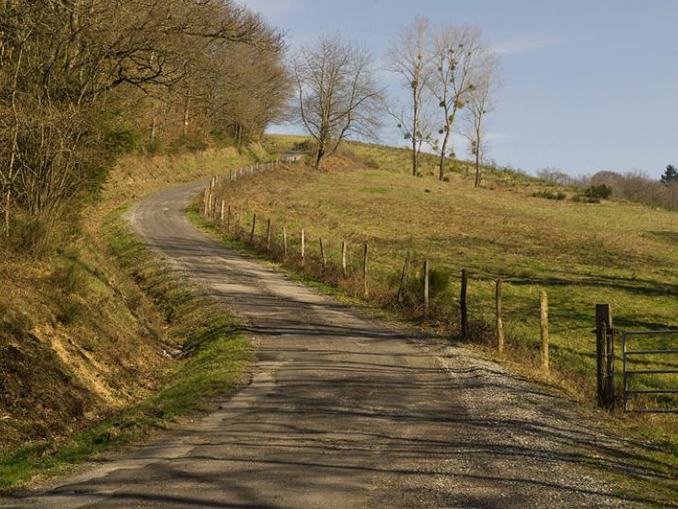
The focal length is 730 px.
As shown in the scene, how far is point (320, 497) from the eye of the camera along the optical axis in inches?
315

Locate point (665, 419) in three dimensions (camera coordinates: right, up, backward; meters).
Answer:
(5.98, -3.02, -13.24)

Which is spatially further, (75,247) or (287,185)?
(287,185)

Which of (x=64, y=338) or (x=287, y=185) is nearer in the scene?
(x=64, y=338)

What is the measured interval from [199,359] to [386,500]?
10.1 meters

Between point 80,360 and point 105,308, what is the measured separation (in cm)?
376

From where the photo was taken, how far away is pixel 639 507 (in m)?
7.98

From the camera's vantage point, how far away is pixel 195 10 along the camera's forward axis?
1862 cm

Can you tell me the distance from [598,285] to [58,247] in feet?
70.6

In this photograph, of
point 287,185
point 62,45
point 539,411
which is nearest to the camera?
point 539,411

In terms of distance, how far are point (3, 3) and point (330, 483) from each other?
10.1 meters

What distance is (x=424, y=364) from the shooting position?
1609 cm

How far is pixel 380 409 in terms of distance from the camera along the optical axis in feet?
40.7

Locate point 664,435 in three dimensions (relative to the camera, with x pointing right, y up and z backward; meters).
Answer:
(5.27, -2.93, -11.70)

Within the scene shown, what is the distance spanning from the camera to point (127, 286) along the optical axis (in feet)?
78.8

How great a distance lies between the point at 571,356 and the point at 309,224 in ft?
79.4

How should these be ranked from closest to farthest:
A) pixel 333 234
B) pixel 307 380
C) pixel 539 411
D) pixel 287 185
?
pixel 539 411 < pixel 307 380 < pixel 333 234 < pixel 287 185

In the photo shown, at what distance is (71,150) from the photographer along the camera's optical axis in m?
18.2

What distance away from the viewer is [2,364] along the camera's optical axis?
11.9m

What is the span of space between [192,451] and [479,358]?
28.4ft

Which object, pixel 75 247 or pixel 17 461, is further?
pixel 75 247

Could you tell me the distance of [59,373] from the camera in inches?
505

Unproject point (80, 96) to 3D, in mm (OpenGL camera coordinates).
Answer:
(-6619, 4053, -18762)
